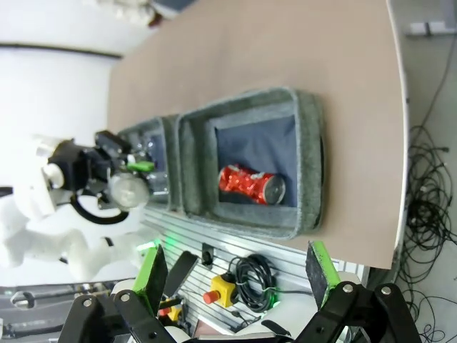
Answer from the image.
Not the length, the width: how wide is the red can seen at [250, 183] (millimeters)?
About 46 millimeters across.
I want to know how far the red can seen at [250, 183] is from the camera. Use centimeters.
The depth is 43.8 centimeters.
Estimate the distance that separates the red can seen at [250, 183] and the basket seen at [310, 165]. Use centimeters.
~11.8 centimeters
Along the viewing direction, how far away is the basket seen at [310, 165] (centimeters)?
The camera is 35.4 centimeters from the basket seen at [310, 165].
